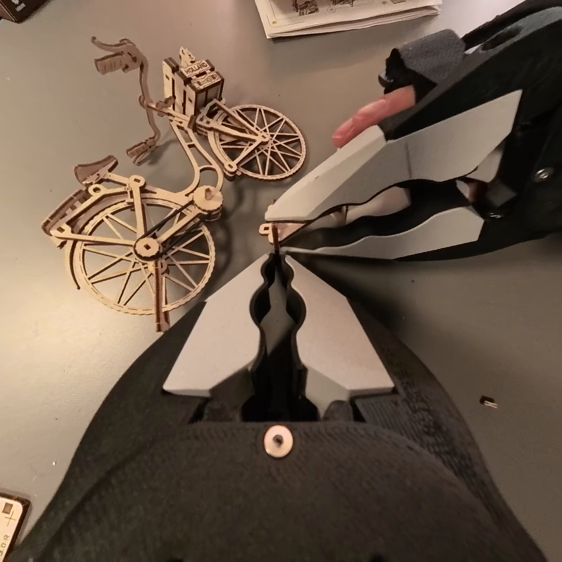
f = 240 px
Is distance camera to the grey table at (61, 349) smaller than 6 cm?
nope
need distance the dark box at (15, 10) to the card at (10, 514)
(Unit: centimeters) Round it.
~40 cm
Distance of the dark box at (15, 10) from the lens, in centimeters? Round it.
~22 cm
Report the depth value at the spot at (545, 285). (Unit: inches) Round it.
~6 in
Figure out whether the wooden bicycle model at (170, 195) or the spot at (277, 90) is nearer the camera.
the wooden bicycle model at (170, 195)
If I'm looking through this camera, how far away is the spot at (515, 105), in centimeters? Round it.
~8 cm
